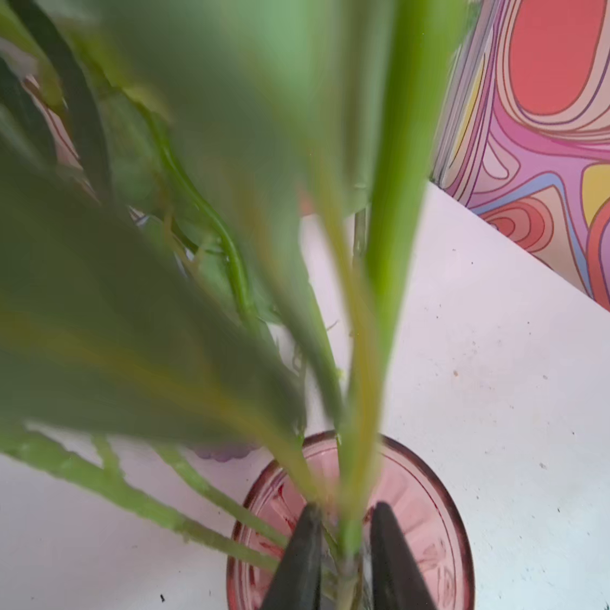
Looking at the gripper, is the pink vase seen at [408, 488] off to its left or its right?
right

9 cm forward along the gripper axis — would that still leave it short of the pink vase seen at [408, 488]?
No

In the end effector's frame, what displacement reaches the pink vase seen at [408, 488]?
Right 3.2 cm; down 5.9 cm; forward 6.1 cm

